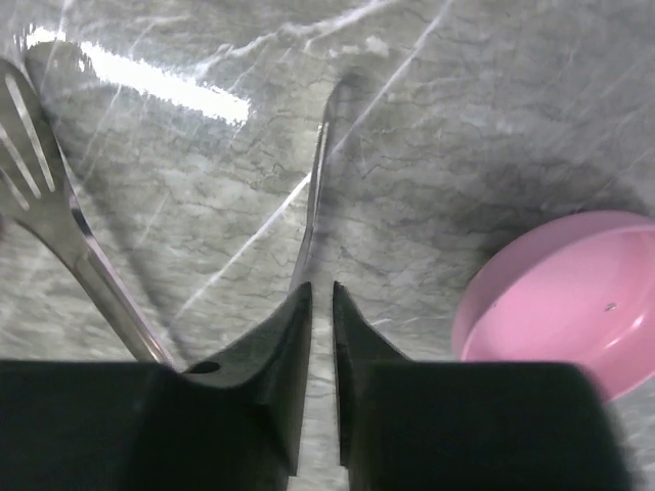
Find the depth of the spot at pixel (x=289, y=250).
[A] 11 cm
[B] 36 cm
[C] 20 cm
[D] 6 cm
[C] 20 cm
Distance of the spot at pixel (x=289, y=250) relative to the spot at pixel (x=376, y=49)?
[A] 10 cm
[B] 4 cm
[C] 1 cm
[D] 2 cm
[A] 10 cm
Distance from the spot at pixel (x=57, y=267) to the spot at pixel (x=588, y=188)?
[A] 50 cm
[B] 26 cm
[B] 26 cm
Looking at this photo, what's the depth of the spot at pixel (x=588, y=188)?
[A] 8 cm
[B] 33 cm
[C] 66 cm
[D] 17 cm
[D] 17 cm
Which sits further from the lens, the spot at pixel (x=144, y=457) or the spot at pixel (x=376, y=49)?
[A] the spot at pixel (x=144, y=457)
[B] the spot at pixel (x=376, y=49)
[B] the spot at pixel (x=376, y=49)
